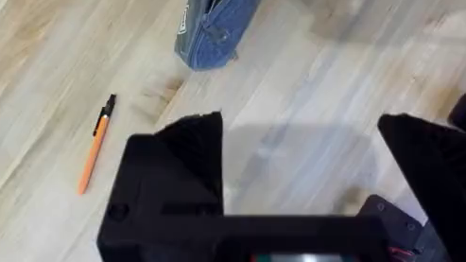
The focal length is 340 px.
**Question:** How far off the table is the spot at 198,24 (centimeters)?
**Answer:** Its height is 8.9 cm.

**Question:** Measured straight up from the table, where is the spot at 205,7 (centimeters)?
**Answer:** Its height is 9.1 cm.

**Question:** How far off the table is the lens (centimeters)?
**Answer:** The camera is at 47.0 cm.

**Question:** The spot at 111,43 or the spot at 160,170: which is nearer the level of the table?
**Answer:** The spot at 111,43 is lower.

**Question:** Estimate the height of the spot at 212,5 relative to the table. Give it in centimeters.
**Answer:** It's 8.9 cm up.

